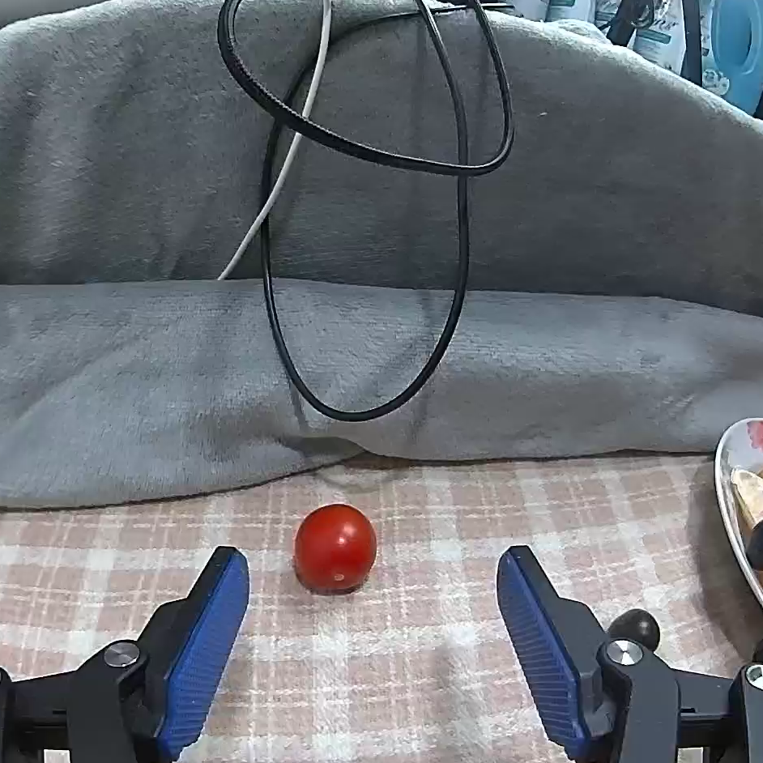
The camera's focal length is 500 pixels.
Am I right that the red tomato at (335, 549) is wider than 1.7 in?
No

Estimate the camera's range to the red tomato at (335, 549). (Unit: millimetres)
177

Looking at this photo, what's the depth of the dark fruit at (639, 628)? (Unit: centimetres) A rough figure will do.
16

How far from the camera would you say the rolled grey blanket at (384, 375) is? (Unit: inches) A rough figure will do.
8

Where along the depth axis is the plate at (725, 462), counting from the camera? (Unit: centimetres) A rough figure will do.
22

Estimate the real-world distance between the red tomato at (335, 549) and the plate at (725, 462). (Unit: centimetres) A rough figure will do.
21

